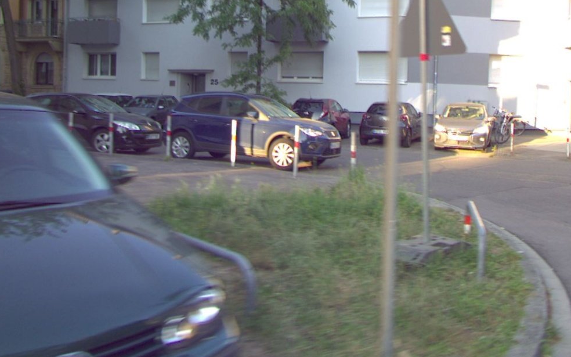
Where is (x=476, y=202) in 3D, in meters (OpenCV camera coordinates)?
(2.84, 0.32, 8.77)

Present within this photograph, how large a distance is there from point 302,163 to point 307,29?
10873 mm

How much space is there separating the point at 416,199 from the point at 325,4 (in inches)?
610

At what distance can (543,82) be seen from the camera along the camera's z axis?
81.4 ft

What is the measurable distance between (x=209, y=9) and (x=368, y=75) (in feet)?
24.3

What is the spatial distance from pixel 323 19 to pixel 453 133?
599 centimetres

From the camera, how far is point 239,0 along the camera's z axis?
1888 centimetres

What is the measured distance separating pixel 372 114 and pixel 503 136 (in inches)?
195

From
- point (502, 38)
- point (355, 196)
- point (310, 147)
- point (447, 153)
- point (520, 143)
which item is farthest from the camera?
point (502, 38)

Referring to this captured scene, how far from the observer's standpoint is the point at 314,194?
708 centimetres

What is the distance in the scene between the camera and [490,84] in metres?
24.4

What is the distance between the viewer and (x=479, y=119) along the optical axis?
1810 cm

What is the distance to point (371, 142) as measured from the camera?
20.2m

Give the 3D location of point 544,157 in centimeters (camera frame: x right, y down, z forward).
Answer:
(732, -60, 1656)

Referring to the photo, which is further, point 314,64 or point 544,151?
point 314,64

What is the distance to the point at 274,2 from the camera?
25883mm

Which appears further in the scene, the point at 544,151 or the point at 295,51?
the point at 295,51

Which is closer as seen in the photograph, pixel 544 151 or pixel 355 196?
pixel 355 196

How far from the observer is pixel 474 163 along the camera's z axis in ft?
46.7

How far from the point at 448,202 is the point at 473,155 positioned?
28.5 ft

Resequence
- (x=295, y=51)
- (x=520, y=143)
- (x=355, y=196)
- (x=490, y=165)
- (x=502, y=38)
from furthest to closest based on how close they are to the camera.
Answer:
1. (x=502, y=38)
2. (x=295, y=51)
3. (x=520, y=143)
4. (x=490, y=165)
5. (x=355, y=196)

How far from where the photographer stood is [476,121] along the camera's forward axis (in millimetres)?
18020

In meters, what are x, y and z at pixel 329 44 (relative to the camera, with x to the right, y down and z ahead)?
(1.96, -5.73, 25.18)
